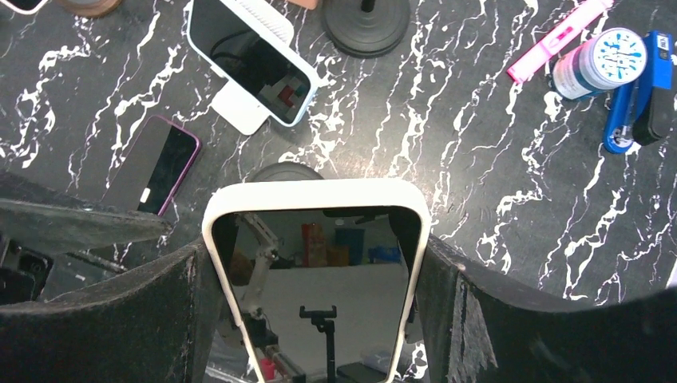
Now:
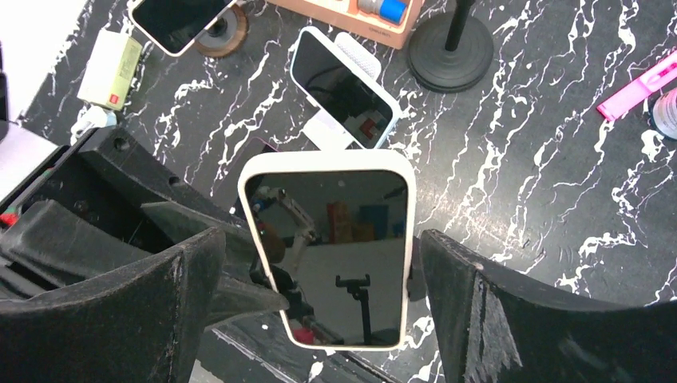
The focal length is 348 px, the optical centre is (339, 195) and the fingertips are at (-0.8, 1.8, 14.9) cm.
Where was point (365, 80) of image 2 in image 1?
[277, 46]
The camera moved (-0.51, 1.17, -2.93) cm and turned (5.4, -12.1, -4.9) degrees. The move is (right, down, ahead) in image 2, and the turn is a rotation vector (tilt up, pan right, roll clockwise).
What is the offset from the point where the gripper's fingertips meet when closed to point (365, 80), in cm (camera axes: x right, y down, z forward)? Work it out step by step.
In image 1: (277, 46)
Lens distortion: small
With the camera's turn undone = (277, 46) rotated by (-5.4, 12.1, 4.9) degrees = (363, 83)
Shift in y = 83 - 80 = 3 px, too small to triangulate
Estimated depth: about 36.5 cm
Right of the camera = (x - centre x) * depth / focal length = (365 - 339) * 36.5 / 348 = 2.7 cm
Down from the camera = (y - centre y) * depth / focal length = (80 - 195) * 36.5 / 348 = -12.1 cm
From the fingertips = (right, down, depth) - fingertips = (2.7, -12.1, 36.5) - (-0.8, 1.8, 14.9) = (3.5, -13.9, 21.6) cm
Would the fingertips close on that exact spot? no
